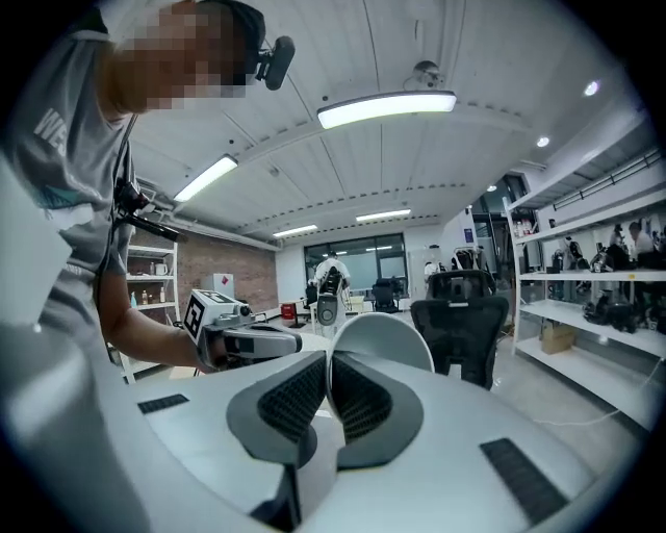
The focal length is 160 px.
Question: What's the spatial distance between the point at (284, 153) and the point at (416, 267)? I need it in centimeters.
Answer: about 421.4 cm

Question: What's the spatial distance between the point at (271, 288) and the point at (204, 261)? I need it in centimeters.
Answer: about 266.1 cm

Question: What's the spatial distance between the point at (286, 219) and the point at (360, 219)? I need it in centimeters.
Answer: about 179.1 cm

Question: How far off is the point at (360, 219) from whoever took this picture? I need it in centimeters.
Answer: about 349.6 cm

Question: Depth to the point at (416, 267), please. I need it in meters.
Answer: about 4.206 m

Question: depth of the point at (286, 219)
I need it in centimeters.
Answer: about 368.8 cm

